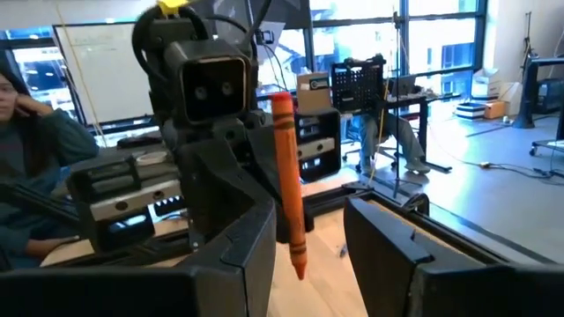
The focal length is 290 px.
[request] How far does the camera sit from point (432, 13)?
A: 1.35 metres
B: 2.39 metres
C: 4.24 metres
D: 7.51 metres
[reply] C: 4.24 metres
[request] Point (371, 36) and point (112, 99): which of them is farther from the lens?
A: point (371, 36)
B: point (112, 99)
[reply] A: point (371, 36)
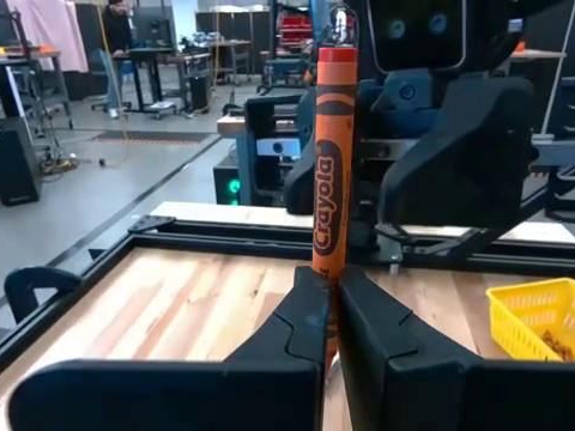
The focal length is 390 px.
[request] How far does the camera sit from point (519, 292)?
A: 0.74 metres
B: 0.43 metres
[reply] B: 0.43 metres
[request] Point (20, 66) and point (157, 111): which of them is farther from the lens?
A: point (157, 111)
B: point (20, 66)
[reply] A: point (157, 111)
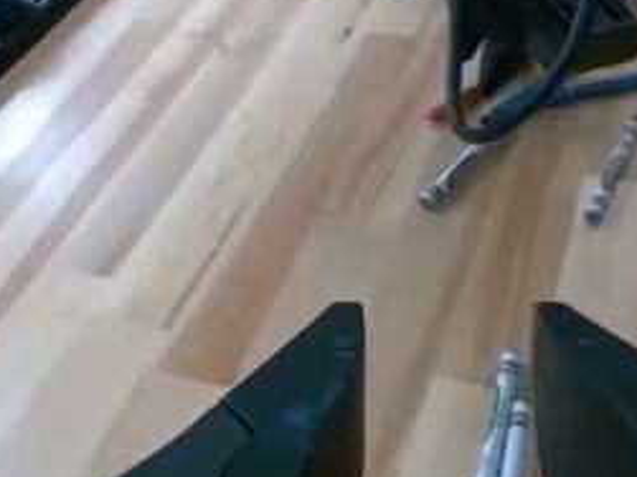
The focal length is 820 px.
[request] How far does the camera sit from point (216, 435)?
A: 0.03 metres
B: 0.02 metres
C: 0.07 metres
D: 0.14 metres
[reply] C: 0.07 metres
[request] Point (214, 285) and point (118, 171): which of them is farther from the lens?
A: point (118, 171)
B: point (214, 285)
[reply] A: point (118, 171)
